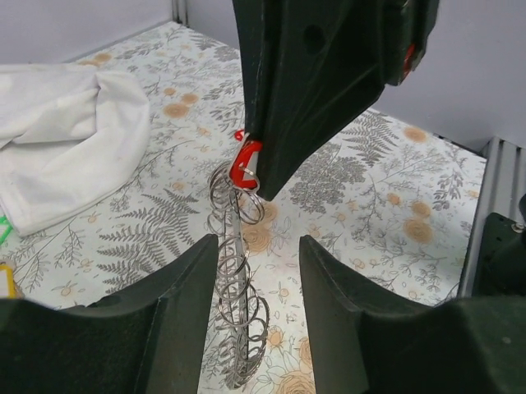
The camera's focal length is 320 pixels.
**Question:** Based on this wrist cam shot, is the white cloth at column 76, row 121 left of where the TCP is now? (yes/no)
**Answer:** yes

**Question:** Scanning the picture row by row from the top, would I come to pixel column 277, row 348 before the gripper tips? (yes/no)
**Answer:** no

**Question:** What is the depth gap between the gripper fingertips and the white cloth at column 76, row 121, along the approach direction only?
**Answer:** around 268 millimetres

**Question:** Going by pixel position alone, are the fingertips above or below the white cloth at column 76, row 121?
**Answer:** below

